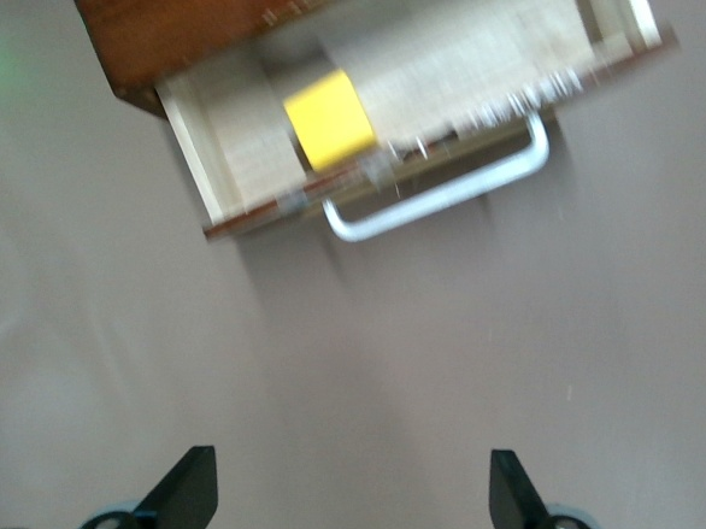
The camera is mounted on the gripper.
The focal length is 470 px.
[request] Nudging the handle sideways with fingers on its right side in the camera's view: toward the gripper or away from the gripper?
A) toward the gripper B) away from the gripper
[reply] A
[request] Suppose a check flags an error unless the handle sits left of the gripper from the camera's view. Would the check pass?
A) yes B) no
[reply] B
